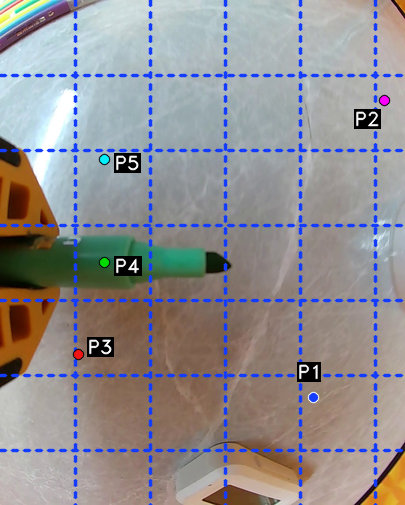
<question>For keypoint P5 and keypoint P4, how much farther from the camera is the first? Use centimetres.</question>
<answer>6.6 cm.</answer>
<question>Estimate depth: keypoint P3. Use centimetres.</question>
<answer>12.8 cm.</answer>
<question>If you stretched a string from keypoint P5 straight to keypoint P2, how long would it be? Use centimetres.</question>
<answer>22.0 cm.</answer>
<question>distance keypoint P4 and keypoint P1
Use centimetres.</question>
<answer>15.4 cm.</answer>
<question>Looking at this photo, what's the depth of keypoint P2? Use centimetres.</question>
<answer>13.7 cm.</answer>
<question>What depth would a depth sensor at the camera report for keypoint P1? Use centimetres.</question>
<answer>13.6 cm.</answer>
